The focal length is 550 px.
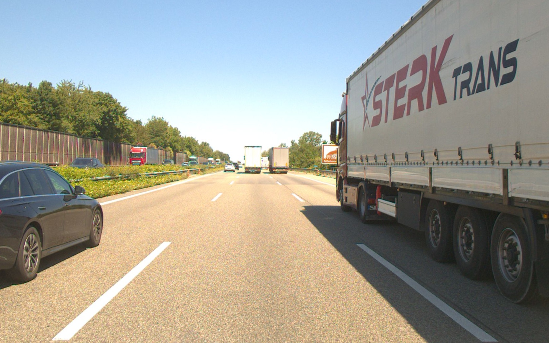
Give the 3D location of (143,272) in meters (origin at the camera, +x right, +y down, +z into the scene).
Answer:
(-1.81, 1.34, 7.60)

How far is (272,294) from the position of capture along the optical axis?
6.50 m

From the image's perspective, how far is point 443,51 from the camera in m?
8.28

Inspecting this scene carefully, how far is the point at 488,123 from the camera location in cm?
669

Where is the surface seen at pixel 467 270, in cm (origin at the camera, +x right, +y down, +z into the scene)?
(267, 130, 759)

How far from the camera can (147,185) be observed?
113 ft

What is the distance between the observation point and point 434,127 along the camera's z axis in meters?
8.74

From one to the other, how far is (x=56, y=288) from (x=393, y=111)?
288 inches

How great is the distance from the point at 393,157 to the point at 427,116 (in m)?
2.44

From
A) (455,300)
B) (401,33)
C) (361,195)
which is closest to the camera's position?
(455,300)

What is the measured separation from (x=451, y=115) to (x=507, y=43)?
196cm

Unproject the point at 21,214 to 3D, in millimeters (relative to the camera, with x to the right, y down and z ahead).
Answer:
(-3115, 511, 6727)

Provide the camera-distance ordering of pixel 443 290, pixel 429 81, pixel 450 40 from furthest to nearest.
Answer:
pixel 429 81 → pixel 450 40 → pixel 443 290

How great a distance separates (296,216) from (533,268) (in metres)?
10.4

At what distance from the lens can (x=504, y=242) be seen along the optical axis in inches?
260

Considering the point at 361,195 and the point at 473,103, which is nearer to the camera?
the point at 473,103

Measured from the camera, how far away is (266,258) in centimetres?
886

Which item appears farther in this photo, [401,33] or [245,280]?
[401,33]

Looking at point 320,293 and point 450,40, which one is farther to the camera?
point 450,40

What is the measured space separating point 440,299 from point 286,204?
14.3 m

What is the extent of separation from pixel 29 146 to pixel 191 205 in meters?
54.8

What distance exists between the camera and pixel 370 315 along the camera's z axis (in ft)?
18.3

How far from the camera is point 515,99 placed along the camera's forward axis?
601 centimetres
